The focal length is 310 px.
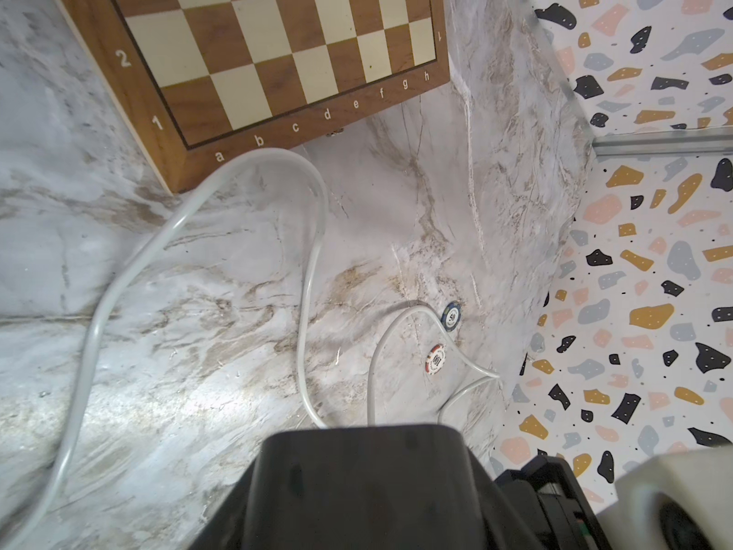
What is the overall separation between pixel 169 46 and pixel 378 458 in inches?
7.77

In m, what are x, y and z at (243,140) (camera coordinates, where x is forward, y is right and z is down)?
(0.187, -0.074, -0.075)

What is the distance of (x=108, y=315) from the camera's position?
0.185m

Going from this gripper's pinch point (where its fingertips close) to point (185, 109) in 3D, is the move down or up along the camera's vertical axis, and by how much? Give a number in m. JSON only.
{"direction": "up", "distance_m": 0.136}

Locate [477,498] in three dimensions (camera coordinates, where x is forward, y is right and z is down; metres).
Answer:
(0.068, 0.025, 0.048)

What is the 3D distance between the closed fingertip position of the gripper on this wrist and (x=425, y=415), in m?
0.385

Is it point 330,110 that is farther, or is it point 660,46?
point 660,46

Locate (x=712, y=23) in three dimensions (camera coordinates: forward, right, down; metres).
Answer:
(0.356, 0.390, -0.265)

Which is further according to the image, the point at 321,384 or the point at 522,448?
the point at 522,448

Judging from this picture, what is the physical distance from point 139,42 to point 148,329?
0.500 ft

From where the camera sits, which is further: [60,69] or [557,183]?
[557,183]

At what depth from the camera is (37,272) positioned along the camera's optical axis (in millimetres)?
167

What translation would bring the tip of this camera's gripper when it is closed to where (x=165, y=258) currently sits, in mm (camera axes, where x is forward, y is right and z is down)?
(108, -131, -64)

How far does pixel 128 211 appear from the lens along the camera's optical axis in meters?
0.185

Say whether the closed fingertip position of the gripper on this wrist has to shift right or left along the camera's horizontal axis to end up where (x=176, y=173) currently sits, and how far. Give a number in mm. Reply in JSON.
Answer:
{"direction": "left", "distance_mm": 104}

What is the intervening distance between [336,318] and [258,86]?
7.38 inches

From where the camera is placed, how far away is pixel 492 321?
49.8cm

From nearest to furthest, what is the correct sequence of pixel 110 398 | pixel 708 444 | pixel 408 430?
pixel 408 430 < pixel 110 398 < pixel 708 444

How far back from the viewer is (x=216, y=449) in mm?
253

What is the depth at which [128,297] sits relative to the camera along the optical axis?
0.636 ft

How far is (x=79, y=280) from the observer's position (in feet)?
0.584

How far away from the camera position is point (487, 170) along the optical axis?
1.301 feet

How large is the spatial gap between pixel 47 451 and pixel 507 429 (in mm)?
744

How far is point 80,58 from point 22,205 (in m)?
0.075

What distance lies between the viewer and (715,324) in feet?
1.585

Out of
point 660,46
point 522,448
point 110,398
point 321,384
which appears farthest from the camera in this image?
point 522,448

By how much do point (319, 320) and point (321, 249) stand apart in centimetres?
6.3
